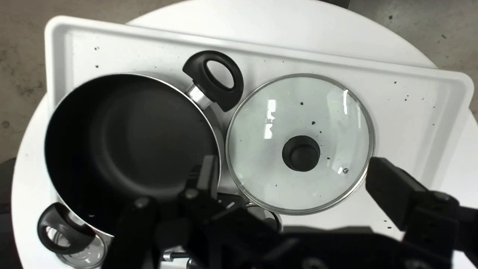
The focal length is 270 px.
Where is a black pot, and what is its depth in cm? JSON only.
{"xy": [146, 130], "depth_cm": 50.3}
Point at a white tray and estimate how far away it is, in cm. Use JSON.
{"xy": [336, 62], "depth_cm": 43.1}
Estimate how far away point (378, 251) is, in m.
0.090
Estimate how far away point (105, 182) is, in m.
0.507
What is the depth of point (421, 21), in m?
1.198
